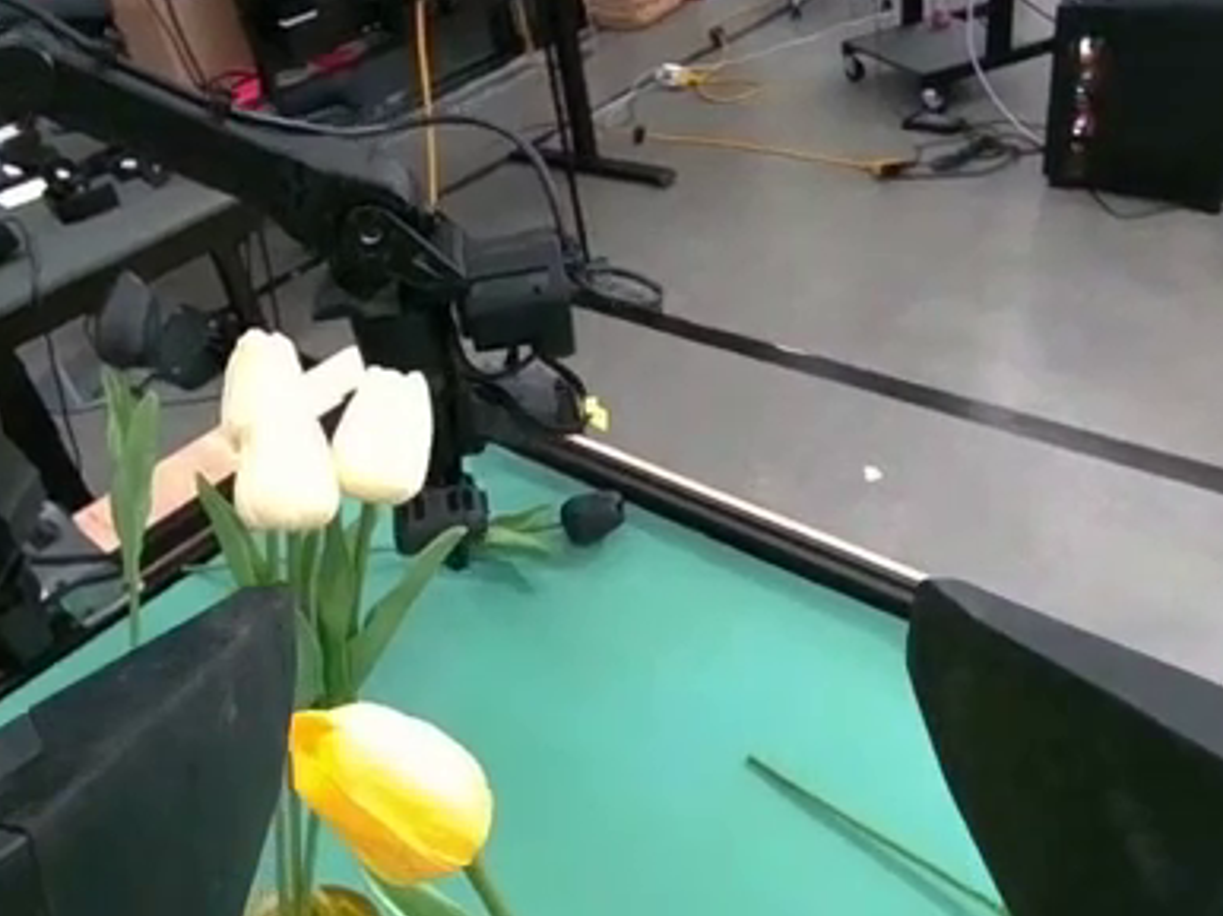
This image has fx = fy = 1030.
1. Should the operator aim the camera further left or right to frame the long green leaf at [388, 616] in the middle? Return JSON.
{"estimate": "left"}
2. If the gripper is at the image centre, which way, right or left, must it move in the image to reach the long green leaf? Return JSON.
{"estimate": "left"}
